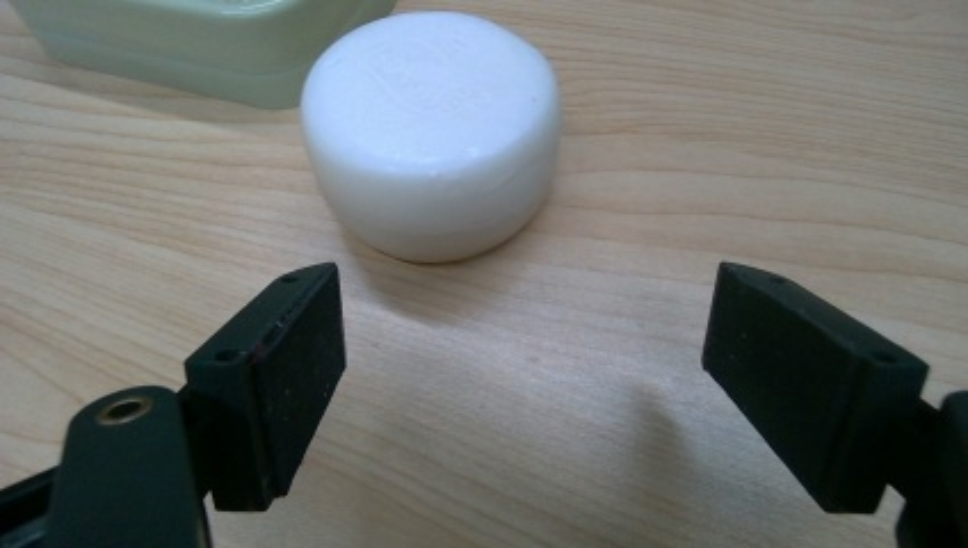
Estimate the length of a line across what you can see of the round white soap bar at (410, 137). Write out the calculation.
Actual size ≈ 5.9 cm
Edge pixels: (307, 137), (558, 137)
Size in the image = 558 - 307 = 251 px
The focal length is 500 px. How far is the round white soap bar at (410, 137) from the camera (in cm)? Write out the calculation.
Depth = focal length * actual size / size in the image = 500 * 5.9 / 251 = 11.8 cm
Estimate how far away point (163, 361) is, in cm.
12.3
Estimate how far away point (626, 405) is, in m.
0.115
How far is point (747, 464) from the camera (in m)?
0.109
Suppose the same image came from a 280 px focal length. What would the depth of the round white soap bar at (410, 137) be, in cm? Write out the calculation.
Depth = focal length * actual size / size in the image = 280 * 5.9 / 251 = 6.6 cm
